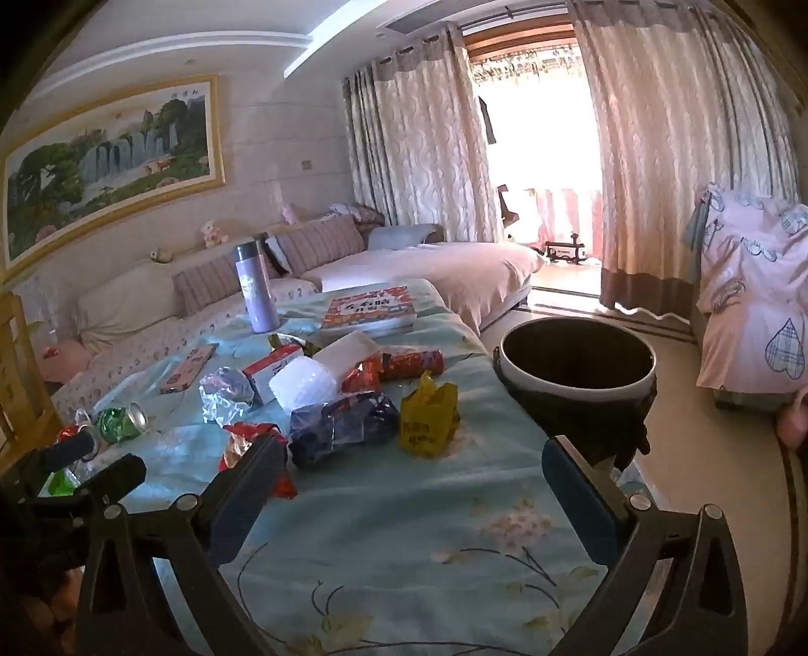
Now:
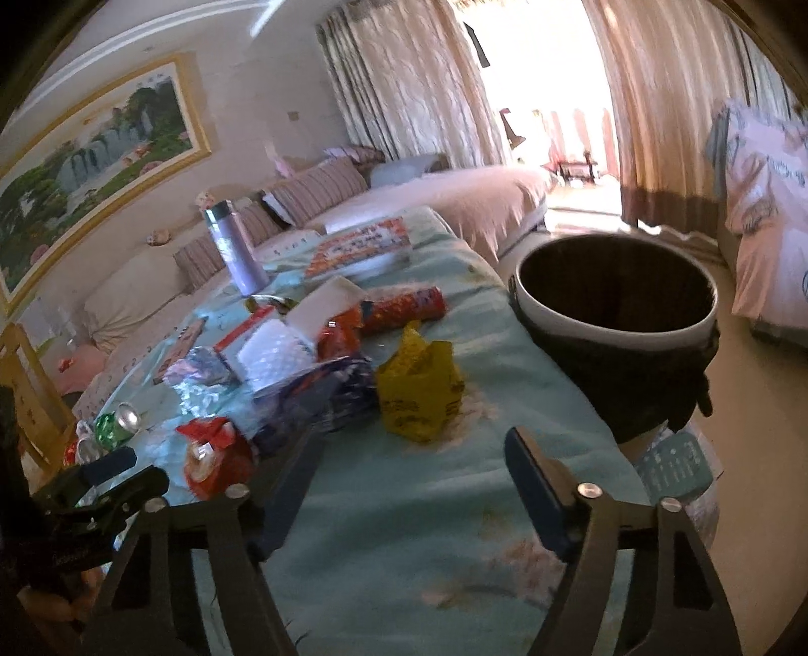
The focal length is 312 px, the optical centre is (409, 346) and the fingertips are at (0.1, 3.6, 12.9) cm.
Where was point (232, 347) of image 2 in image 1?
[261, 373]
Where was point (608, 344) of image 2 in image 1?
[564, 397]
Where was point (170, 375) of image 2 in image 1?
[206, 384]
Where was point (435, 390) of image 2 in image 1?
[442, 419]
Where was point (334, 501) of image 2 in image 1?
[361, 491]
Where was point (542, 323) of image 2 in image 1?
[517, 381]
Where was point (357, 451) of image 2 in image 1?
[377, 459]
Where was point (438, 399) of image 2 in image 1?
[443, 425]
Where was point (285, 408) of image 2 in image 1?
[327, 421]
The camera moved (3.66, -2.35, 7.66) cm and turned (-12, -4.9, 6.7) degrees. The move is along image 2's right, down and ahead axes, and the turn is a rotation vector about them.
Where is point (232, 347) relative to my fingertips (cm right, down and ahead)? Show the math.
Match in image 1: (261, 373)
Lens distortion: too large to triangulate
Depth by eye ≈ 29.6 cm
Right of the camera ≈ -19.1 cm
Down from the camera ≈ 0.1 cm
From the fingertips = (right, down, depth) - fingertips = (-19.1, 0.1, 29.6) - (0.1, 3.6, 12.9) = (-19.2, -3.5, 16.7) cm
Between the fingers? no
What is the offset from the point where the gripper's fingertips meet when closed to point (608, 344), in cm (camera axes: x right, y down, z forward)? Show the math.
Match in image 1: (564, 397)
Lens distortion: too large to triangulate
Depth by eye ≈ 16.7 cm
Right of the camera ≈ 12.5 cm
Down from the camera ≈ -0.1 cm
From the fingertips = (right, down, depth) - fingertips = (12.5, -0.1, 16.7) - (0.1, 3.6, 12.9) = (12.4, -3.7, 3.8) cm
Between the fingers? no
